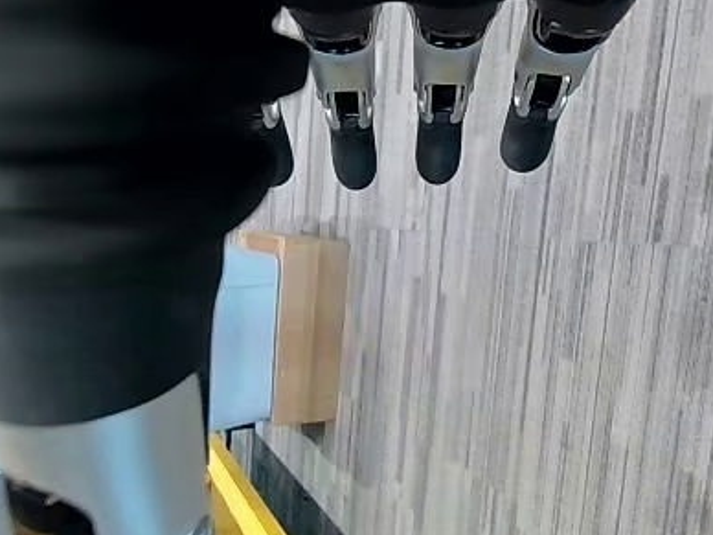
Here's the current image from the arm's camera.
When pixel 566,403 and pixel 377,324 are compared by distance to the camera, the closer is pixel 566,403.
The depth of pixel 541,467 is 81 centimetres.
Pixel 309,405 has a depth from the camera of 129 centimetres.
Pixel 342,254 and pixel 441,168 sit about 111 centimetres from each other.
